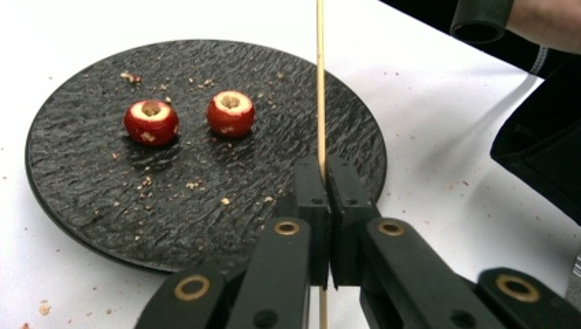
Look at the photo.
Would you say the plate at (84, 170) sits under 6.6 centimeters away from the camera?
no
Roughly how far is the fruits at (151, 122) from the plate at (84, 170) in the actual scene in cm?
4.2
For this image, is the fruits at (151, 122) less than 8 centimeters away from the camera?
no
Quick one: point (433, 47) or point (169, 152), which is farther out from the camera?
point (433, 47)
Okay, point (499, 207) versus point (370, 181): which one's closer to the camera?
point (370, 181)
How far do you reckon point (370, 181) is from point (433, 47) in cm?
31.1
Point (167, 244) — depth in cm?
13.1
